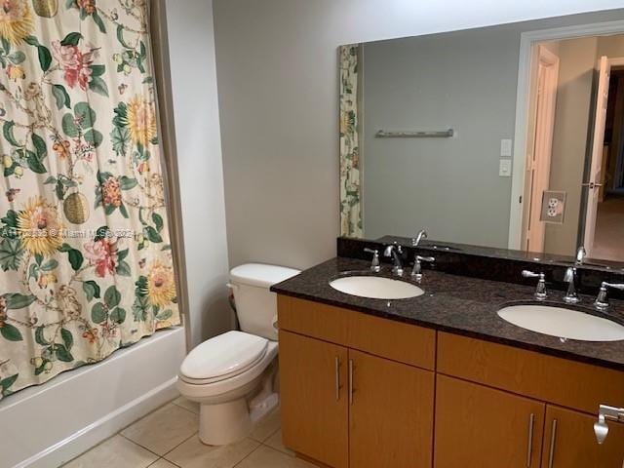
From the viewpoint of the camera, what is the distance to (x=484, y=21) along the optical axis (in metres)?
1.89

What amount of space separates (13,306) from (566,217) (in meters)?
2.25

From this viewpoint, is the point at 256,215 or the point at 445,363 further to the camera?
the point at 256,215

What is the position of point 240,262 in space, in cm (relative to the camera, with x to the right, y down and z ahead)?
(-43, 17, 288)

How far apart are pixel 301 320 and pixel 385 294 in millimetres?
407

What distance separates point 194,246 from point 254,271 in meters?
0.39

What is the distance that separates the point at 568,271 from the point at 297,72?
60.3 inches

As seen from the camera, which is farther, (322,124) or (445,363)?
(322,124)

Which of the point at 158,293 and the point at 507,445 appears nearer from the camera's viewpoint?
the point at 507,445

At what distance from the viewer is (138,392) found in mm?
2500

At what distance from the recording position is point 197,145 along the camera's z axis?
263 cm

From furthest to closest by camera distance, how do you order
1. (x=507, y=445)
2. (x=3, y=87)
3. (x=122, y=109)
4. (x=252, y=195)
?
(x=252, y=195) → (x=122, y=109) → (x=3, y=87) → (x=507, y=445)

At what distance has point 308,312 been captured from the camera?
1.89 metres

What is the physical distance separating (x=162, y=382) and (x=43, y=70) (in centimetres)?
165

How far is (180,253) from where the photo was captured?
264cm

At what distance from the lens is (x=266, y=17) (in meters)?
2.43

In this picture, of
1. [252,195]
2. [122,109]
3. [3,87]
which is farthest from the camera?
[252,195]

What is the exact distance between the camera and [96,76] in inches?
84.6

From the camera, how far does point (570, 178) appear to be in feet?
6.11

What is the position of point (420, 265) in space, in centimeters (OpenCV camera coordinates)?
(48, 14, 212)

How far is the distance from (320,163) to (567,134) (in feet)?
3.64

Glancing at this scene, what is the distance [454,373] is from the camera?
1.59 m

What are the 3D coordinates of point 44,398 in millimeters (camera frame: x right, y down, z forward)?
(-1158, 711, 2064)
